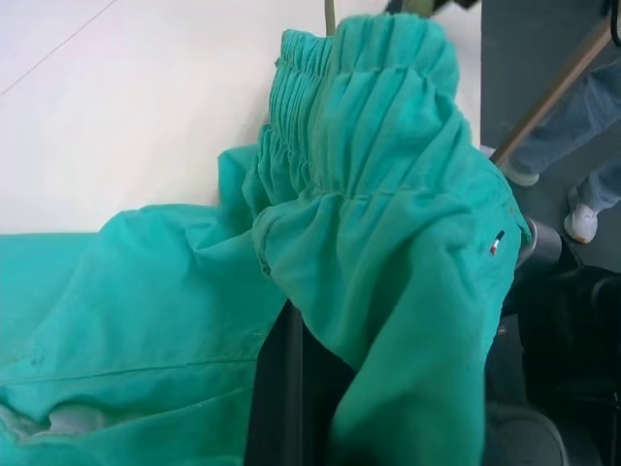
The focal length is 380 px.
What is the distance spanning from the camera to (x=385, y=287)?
0.063 m

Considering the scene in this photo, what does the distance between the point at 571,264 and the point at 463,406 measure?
45.6cm

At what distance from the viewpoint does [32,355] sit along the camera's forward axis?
0.486 ft

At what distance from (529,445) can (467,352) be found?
0.344m

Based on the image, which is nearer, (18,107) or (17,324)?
(17,324)

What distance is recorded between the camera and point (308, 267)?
69 mm

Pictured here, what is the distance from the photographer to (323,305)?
6.7 centimetres

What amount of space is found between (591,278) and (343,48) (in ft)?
1.324

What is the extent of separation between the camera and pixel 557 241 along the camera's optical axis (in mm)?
443

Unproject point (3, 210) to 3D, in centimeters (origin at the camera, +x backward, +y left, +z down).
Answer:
(-22.8, 18.8, -1.5)

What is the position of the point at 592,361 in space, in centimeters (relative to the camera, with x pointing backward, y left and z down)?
(-33.8, -25.1, 11.4)

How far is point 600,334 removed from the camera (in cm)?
33.9

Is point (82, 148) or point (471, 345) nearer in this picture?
point (471, 345)

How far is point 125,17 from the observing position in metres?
0.358

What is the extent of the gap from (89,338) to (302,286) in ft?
0.415

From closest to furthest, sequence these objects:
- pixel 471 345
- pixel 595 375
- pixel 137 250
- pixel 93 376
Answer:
pixel 471 345 → pixel 93 376 → pixel 137 250 → pixel 595 375

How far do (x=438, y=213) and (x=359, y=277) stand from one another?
1.7 cm

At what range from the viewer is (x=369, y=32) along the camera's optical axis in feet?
0.255

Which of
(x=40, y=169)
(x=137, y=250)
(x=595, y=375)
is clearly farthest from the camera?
(x=595, y=375)

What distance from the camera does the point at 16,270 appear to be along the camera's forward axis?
0.182 meters

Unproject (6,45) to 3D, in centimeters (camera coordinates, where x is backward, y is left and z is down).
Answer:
(-31.0, 25.2, -15.7)

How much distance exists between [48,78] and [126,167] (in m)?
0.118

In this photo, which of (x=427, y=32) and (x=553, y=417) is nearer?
(x=427, y=32)
